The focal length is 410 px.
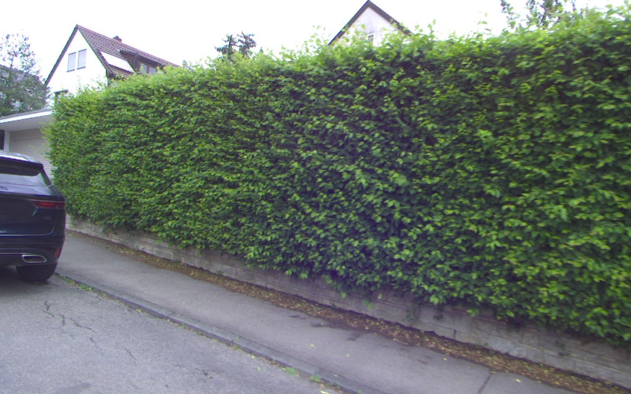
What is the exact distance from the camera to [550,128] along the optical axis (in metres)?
3.86

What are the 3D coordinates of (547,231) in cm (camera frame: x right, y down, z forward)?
(225, 32, 390)

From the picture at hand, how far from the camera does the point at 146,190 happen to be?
7.25 meters

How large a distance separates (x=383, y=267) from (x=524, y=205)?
1680mm

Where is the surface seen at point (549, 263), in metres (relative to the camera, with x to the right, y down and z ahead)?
(2.28, 0.62, 3.91)

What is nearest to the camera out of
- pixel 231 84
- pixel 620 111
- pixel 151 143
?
pixel 620 111

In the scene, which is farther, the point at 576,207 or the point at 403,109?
the point at 403,109

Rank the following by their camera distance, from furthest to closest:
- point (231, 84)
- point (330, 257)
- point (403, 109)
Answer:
1. point (231, 84)
2. point (330, 257)
3. point (403, 109)

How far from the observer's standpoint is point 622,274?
3469 mm

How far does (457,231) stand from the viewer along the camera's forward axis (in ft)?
14.3

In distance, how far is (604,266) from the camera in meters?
3.56

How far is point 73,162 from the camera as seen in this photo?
8.90m

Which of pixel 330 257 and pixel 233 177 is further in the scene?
pixel 233 177

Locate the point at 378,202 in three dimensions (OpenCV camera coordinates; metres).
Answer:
(0.71, 0.06, 4.67)

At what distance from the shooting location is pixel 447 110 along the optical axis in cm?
441

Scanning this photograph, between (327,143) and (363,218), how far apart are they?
1.02 m

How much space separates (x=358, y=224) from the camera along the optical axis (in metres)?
4.91

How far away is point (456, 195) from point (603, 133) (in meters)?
1.43

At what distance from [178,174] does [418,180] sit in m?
4.00

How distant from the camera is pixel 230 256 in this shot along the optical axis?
678cm

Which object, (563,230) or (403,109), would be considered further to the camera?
(403,109)

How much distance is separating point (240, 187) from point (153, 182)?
7.13 ft

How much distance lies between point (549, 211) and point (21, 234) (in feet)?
18.2
